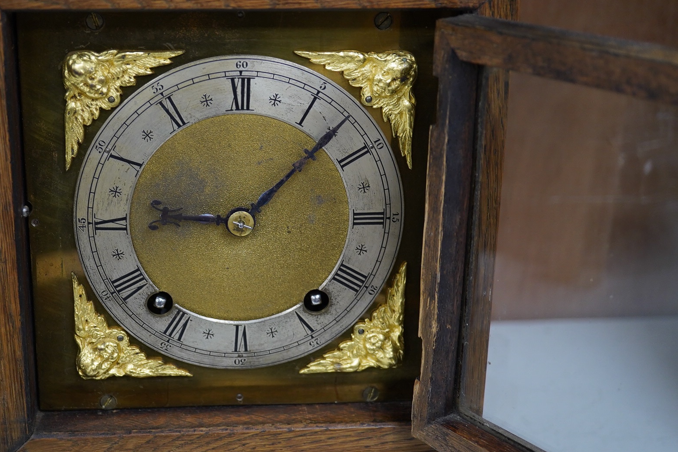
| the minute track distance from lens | 21 in. |
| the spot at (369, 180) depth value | 21 in. |
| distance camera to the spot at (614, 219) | 20 in. |
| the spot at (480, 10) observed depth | 20 in. |
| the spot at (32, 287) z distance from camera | 22 in. |
